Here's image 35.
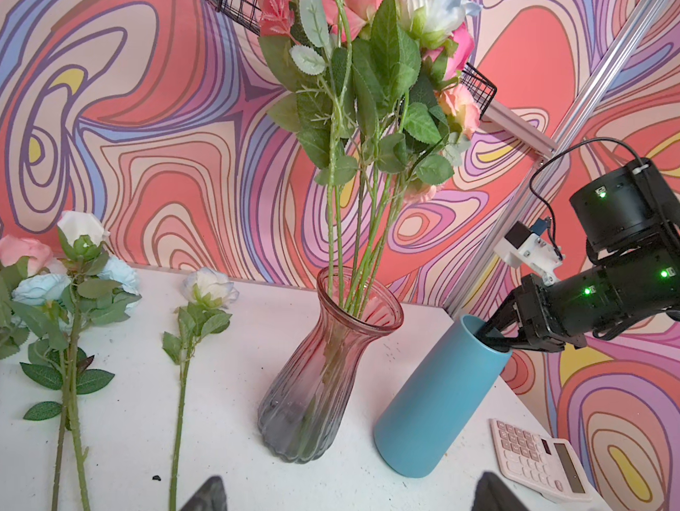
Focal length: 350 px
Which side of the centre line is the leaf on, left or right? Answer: left
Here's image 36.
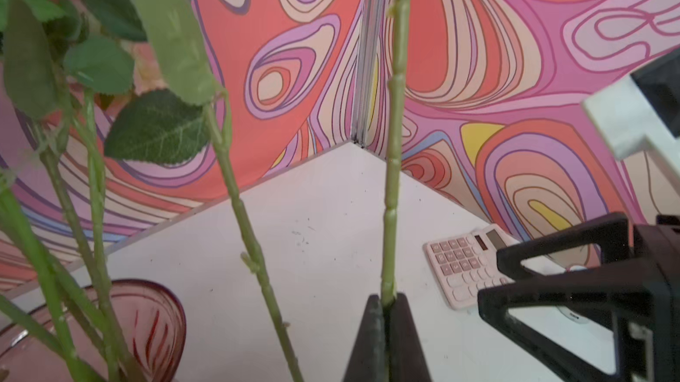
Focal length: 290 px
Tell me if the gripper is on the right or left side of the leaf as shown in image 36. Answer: right
